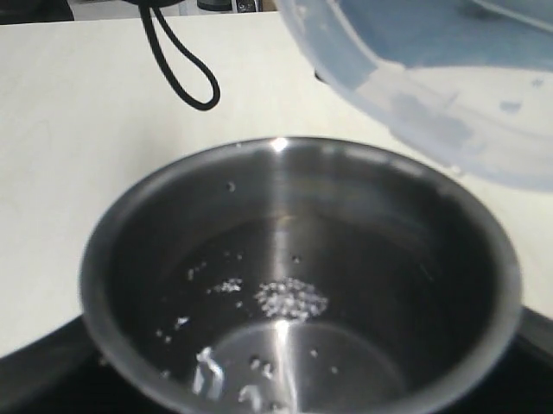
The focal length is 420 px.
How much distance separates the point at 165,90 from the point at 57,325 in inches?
9.27

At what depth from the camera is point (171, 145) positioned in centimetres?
31.5

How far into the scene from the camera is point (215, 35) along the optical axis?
0.48 m

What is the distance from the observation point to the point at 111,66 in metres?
0.42

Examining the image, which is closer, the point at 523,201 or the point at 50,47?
the point at 523,201

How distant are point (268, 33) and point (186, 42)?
3.67 inches

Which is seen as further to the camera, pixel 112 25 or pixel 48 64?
pixel 112 25

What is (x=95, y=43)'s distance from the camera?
0.46 meters

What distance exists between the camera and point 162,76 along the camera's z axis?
0.40m

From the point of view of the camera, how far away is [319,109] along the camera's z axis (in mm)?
356

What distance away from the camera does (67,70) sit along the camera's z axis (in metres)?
0.41

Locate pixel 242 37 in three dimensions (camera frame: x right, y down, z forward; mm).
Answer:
(-37, -169, 475)

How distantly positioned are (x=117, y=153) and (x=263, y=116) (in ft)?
0.38

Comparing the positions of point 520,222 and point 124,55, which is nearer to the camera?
point 520,222

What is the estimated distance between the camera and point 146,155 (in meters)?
0.30

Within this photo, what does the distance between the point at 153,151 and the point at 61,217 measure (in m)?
0.08

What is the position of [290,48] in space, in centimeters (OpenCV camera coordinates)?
(1.6, -14.9, 45.2)

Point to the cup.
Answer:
(173, 225)
